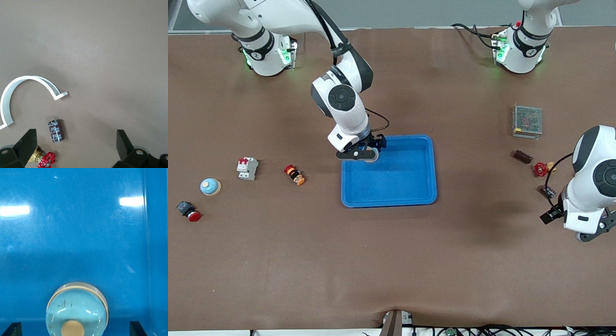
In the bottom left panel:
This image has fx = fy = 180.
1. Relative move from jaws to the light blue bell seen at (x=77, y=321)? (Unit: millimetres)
2 millimetres right, 5 millimetres up, 4 millimetres back
